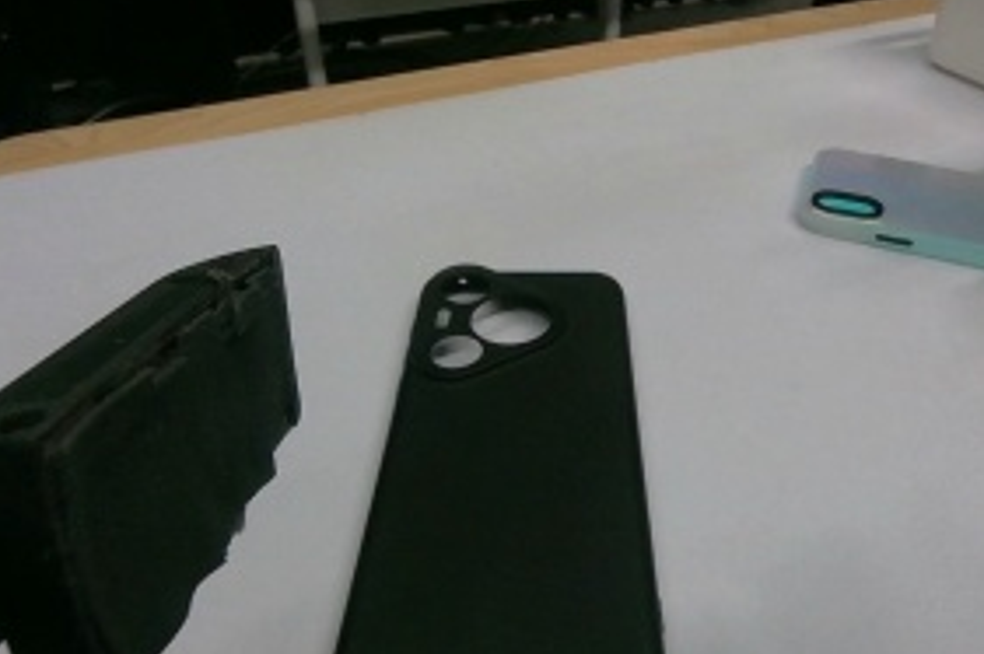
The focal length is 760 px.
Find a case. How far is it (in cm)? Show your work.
Pixel: (509, 477)
Edges: (379, 468), (642, 468)
Size in pixels = 642 - 379 = 263 px
Physical size: about 7.6 cm
Distance = focal length * physical size / size in pixels = 760 * 7.6 / 263 = 22.0 cm
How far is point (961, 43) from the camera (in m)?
0.501
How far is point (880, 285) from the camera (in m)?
0.319
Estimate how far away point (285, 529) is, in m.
0.212
